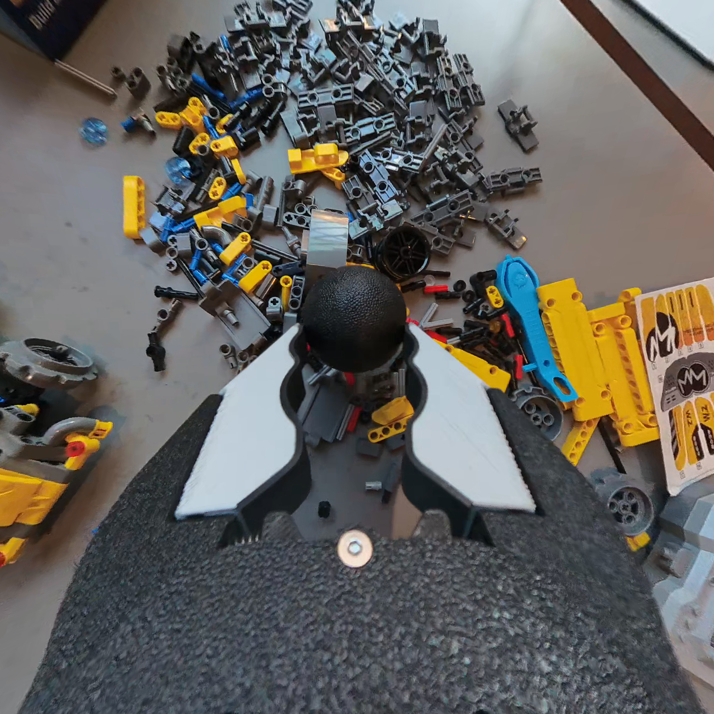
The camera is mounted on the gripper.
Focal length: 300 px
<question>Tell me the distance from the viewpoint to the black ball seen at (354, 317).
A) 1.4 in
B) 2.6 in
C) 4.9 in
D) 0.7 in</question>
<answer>C)</answer>
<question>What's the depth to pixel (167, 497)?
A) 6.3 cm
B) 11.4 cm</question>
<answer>A)</answer>
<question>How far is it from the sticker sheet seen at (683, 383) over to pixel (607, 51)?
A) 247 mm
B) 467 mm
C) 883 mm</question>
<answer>A)</answer>
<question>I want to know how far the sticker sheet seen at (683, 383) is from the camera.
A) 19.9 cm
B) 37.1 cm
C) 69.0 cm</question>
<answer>A)</answer>
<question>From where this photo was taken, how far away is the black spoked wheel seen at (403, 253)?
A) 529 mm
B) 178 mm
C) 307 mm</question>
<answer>B)</answer>
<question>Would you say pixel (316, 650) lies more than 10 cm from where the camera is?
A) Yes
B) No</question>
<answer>B)</answer>
